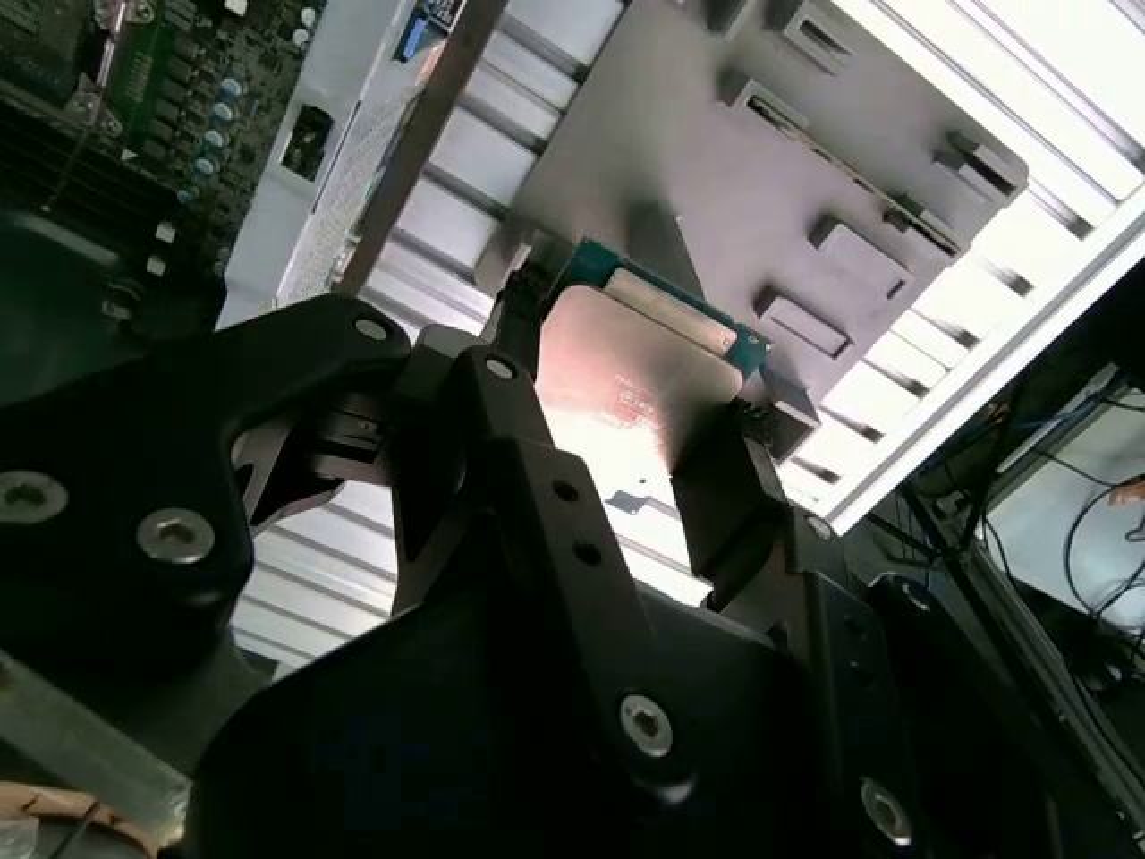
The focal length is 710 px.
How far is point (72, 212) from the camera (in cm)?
35.3
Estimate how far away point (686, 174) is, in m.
0.360
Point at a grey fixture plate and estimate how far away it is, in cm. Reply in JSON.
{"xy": [657, 133], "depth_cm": 35.0}
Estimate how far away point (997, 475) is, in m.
1.243
